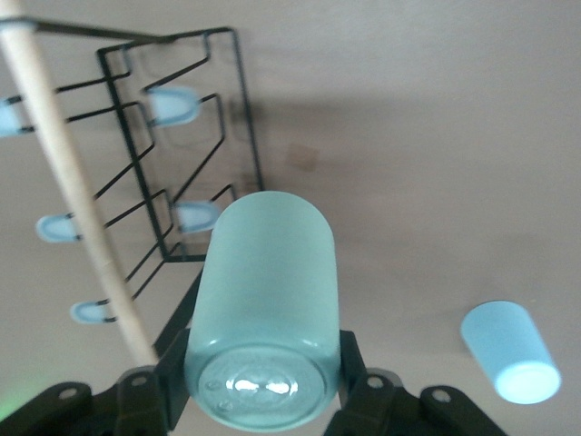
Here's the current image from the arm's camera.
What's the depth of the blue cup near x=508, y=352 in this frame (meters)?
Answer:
0.343
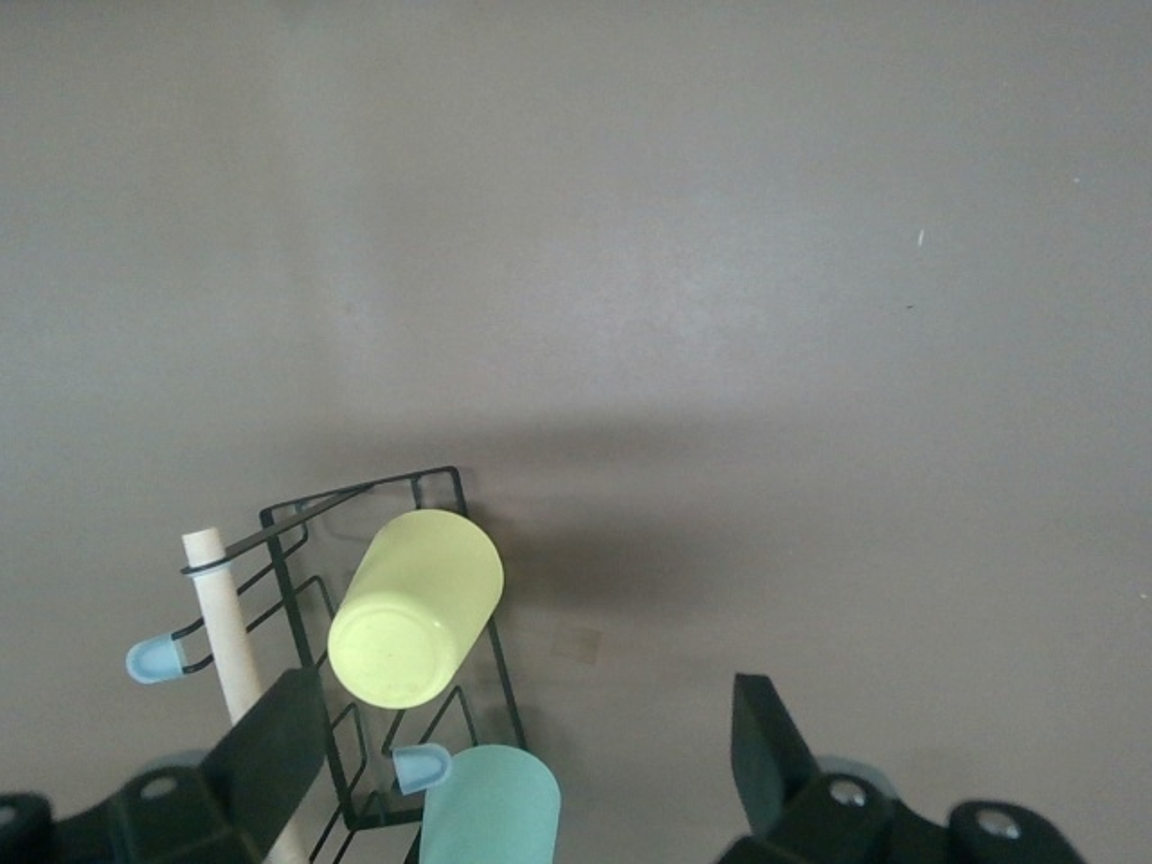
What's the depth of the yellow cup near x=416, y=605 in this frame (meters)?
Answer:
0.301
